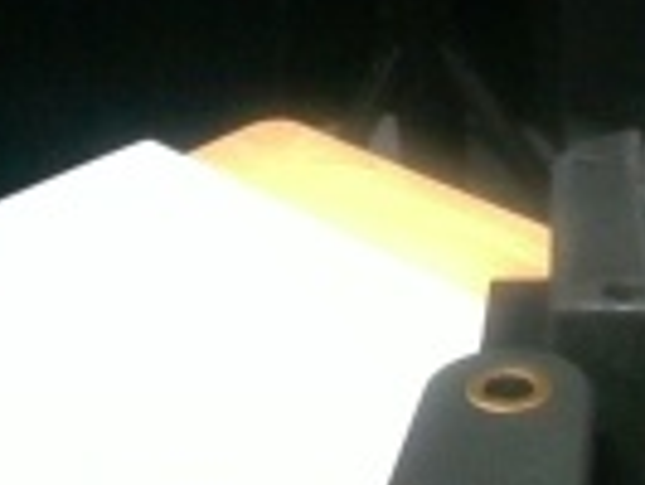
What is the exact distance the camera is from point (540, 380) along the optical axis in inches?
2.84

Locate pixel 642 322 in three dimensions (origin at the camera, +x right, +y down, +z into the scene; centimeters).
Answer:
(2.4, 0.6, 7.7)

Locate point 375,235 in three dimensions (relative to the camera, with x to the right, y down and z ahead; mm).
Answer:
(32, -4, 614)

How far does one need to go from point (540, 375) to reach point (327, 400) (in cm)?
40.4

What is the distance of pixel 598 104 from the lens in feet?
5.393

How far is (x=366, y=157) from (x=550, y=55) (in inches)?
39.85

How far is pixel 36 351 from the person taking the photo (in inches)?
21.18

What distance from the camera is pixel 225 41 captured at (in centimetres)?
154.5

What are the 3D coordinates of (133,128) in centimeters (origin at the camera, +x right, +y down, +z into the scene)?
(-24.0, -15.3, 148.4)

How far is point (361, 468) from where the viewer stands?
43.4cm

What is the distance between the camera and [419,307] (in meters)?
0.518

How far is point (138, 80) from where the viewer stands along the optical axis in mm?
1468

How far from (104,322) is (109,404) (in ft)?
0.209

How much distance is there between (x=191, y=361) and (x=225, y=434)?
5.7 cm

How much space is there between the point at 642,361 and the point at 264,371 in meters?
0.425

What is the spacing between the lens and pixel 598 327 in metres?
0.078

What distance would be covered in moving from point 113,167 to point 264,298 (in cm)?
18.9

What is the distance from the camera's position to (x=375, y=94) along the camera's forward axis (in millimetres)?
1710
